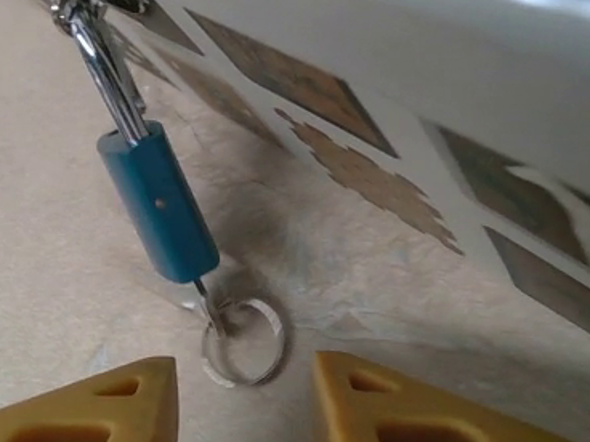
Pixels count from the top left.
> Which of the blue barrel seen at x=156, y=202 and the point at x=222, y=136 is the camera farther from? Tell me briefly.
It would be the point at x=222, y=136.
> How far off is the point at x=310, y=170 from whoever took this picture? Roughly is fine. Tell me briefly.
The depth is 125 mm.
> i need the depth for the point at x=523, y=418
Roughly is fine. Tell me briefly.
About 95 mm.
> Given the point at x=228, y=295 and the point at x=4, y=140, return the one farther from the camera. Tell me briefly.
I'd go with the point at x=4, y=140.
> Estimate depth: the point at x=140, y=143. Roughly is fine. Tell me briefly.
It's roughly 93 mm from the lens.
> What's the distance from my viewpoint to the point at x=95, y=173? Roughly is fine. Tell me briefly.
Close to 151 mm.
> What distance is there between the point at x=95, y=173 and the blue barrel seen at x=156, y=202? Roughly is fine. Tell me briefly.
Somewhere around 57 mm.
